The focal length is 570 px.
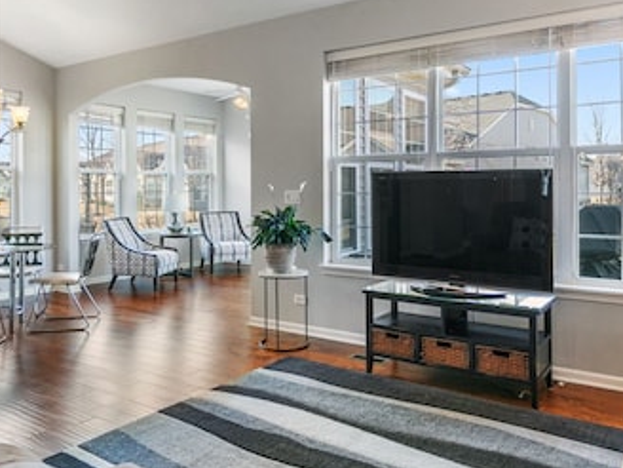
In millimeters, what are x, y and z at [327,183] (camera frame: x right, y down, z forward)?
(126, -422, 4701)

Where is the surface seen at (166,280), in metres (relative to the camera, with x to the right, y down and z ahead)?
(-1.96, 0.61, 7.73)

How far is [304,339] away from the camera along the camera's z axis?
4.69m

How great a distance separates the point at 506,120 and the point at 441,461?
234 cm

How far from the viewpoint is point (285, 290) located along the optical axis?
16.4 feet

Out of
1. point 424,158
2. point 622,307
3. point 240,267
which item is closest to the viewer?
point 622,307

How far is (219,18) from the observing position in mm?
4878

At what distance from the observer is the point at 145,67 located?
5.70 meters

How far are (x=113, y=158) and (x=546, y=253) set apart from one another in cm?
589

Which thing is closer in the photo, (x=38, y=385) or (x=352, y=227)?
(x=38, y=385)

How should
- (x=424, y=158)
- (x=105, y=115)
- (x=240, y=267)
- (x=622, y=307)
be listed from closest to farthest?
(x=622, y=307) → (x=424, y=158) → (x=105, y=115) → (x=240, y=267)

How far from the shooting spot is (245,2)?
4.58m

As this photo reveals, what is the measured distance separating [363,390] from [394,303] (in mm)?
641

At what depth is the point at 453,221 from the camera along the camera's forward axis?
12.5ft

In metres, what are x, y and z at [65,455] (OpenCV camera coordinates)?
(-1.14, 1.01, 2.72)

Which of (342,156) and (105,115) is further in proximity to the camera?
(105,115)

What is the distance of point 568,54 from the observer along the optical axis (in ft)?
12.1

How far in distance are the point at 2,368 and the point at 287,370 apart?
198 cm

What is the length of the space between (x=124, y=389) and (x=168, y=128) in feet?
17.9

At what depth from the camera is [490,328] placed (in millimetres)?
3845

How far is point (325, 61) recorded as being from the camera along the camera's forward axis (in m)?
4.59

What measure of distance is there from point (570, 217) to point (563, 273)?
1.19 ft

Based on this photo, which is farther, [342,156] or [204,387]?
[342,156]
